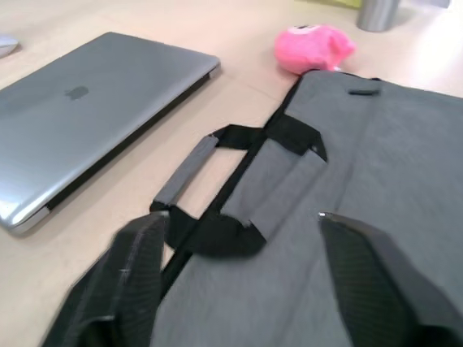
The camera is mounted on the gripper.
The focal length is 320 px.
1. Before I do anything, I need to know how wide the pink round plush toy at 313,48 is. Measure in cm.
Approximately 5.2 centimeters.
2. What's the camera depth reading for the pink round plush toy at 313,48? Measure in cm.
Estimated at 37.8 centimeters.
3. Let me know the length of the pink round plush toy at 313,48. Measure in cm.
I make the pink round plush toy at 313,48 about 10.3 centimeters.
